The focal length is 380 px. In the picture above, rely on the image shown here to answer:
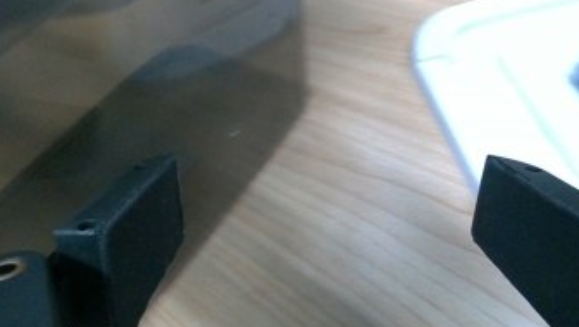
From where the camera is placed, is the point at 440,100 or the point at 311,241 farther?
the point at 440,100

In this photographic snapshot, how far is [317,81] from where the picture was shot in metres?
0.216

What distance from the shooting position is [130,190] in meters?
0.076

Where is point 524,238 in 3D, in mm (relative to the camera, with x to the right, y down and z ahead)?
(50, 16, 79)

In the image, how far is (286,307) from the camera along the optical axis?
149mm

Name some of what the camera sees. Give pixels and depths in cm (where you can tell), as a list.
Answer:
- white lid (564, 80): 18.6 cm
- box wall (124, 80)

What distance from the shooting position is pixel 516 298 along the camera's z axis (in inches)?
5.37

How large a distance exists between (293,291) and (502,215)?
0.296 ft

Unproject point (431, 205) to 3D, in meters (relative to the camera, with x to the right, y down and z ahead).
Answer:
(0.062, 0.018, 0.162)

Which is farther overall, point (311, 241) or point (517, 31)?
point (517, 31)

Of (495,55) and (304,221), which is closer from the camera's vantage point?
(304,221)

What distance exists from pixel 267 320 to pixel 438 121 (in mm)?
123

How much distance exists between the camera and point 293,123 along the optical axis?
201 millimetres

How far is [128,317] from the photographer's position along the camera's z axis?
0.226ft

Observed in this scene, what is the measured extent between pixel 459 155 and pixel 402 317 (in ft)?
0.259

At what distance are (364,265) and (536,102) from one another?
0.119 meters

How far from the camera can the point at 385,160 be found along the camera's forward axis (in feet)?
0.585

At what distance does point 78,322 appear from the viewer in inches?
2.55
